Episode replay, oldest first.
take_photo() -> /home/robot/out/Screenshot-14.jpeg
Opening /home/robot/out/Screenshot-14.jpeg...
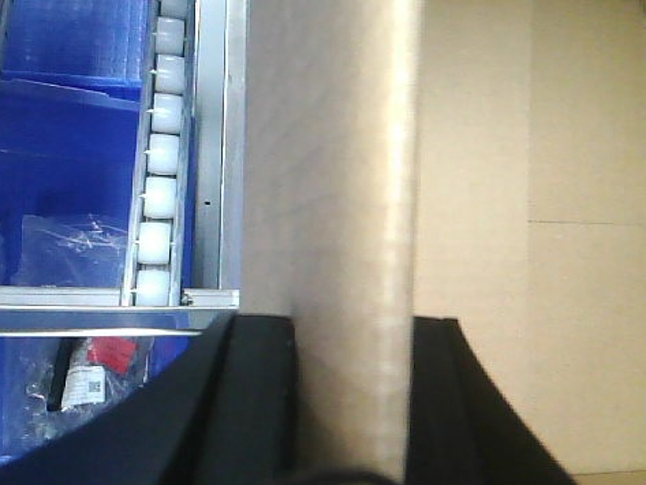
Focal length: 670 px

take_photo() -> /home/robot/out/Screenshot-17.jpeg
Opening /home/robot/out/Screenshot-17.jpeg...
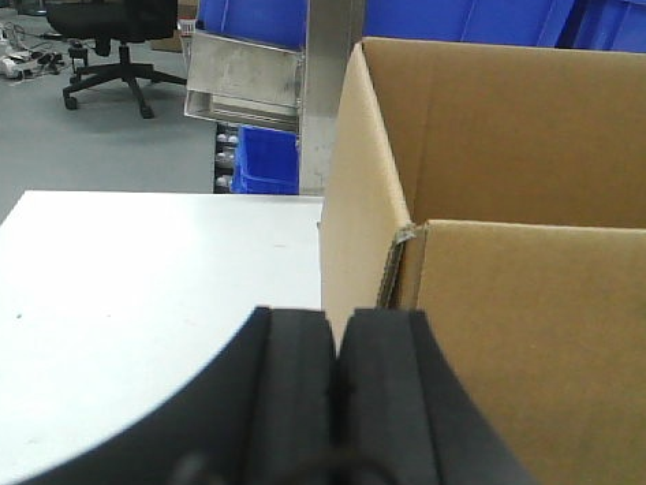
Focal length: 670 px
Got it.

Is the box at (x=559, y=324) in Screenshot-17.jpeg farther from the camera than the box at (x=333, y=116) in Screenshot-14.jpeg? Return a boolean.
true
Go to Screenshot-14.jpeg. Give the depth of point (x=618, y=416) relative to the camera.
0.358 metres
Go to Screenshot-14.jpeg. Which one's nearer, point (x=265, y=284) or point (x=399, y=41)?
point (x=399, y=41)
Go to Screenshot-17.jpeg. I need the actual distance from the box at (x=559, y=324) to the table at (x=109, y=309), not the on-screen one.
0.462 metres
